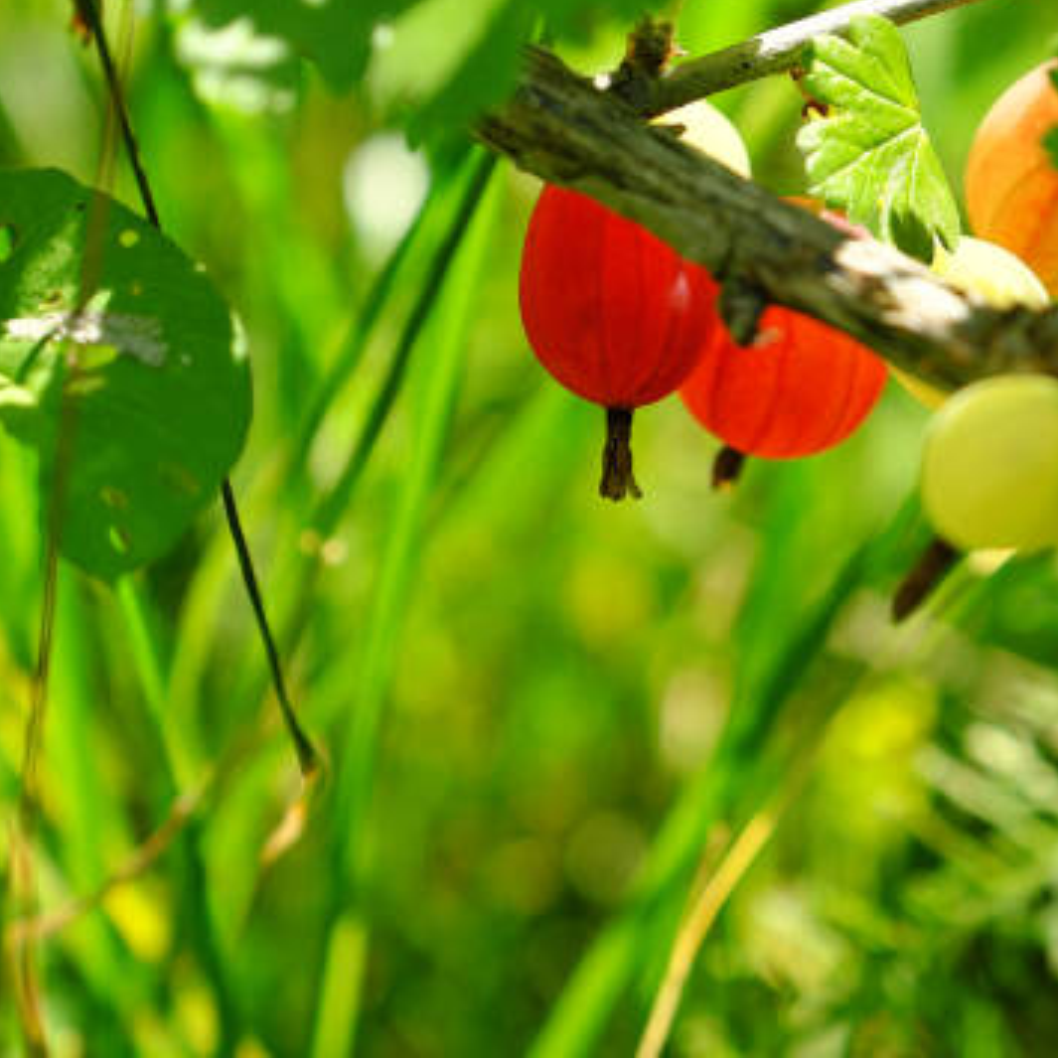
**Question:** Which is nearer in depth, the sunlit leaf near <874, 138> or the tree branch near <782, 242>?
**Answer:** tree branch

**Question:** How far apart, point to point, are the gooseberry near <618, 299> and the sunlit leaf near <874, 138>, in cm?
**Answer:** 2.1

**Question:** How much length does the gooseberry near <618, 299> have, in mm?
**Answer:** 26

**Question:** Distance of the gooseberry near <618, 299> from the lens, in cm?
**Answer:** 16.2

